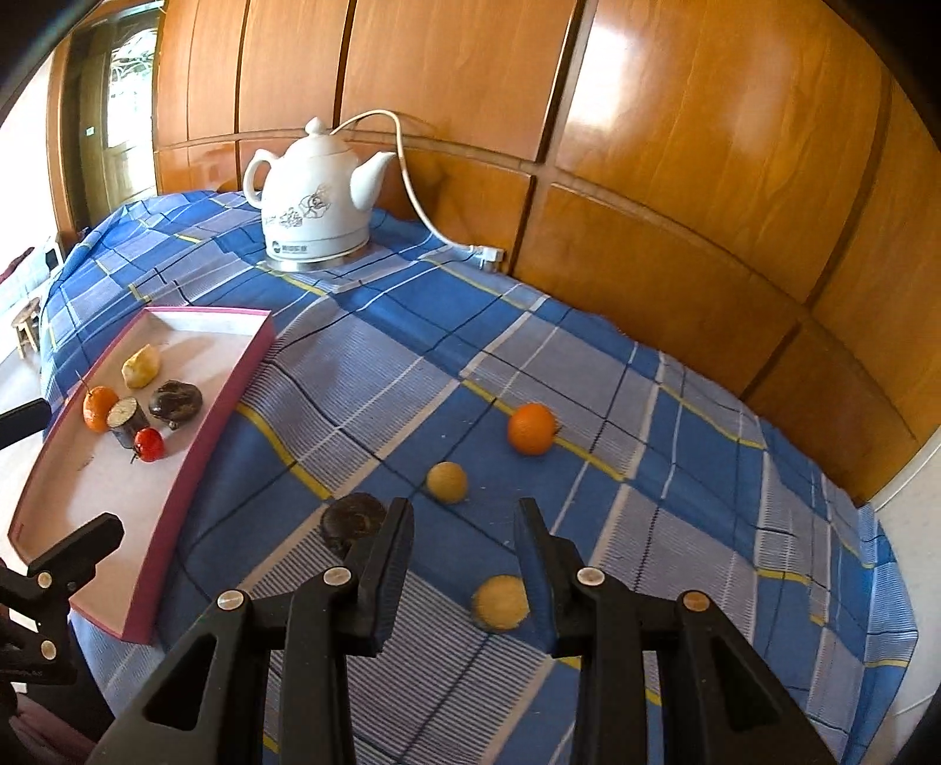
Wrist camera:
If a plate must go to the left of both the white ceramic kettle and the cut fruit located at (500, 601) in the image, which one must it go beside, the cut fruit located at (500, 601) or the white ceramic kettle?

the white ceramic kettle

Which side edge, left or right, could the white ceramic kettle reach only after the longer sideways trip?

right

For a viewer looking at a mirror reflection of this photo, which item sits on the right-hand side, the cut fruit located at (500, 601) or the dark brown fruit located at (351, 521)?

the dark brown fruit

Would the dark brown fruit located at (351, 521) need a longer hook than the white ceramic kettle to pull it in to the camera?

no

